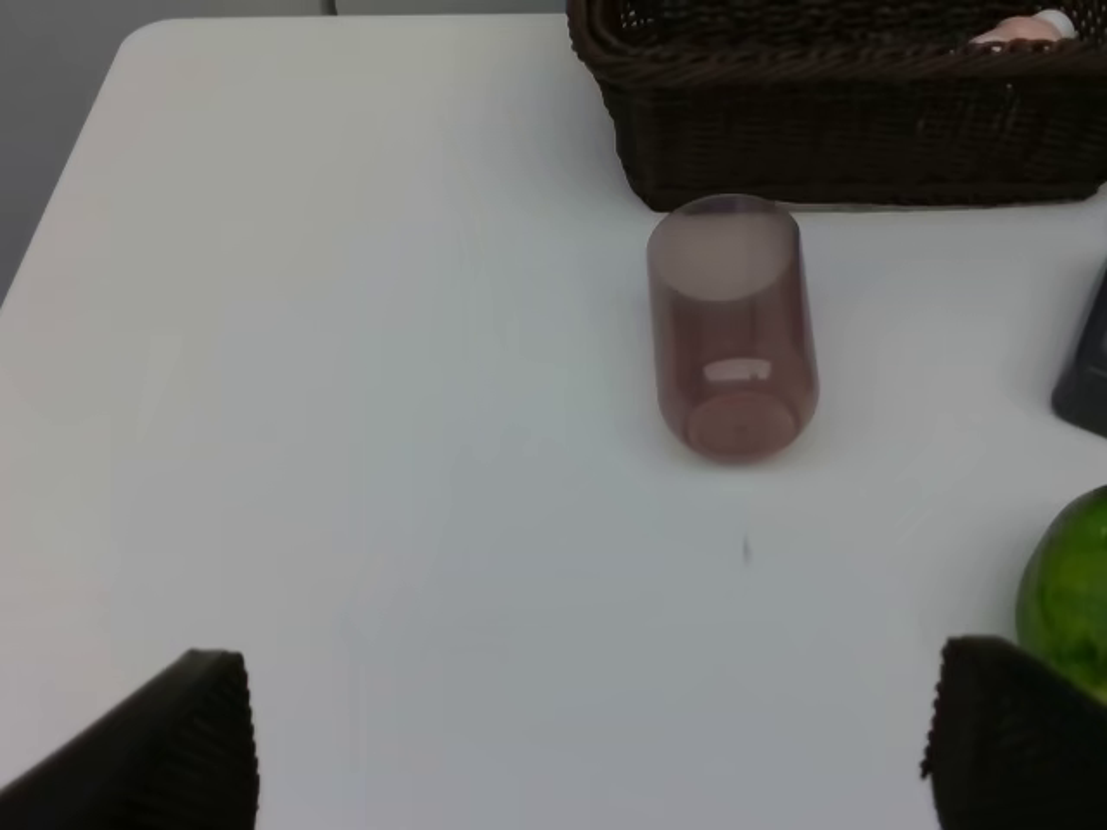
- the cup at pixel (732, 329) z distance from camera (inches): 15.6
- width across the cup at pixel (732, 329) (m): 0.061
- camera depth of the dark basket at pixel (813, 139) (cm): 46.3
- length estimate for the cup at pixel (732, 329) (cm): 11.1
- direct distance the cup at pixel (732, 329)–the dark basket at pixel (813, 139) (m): 0.120
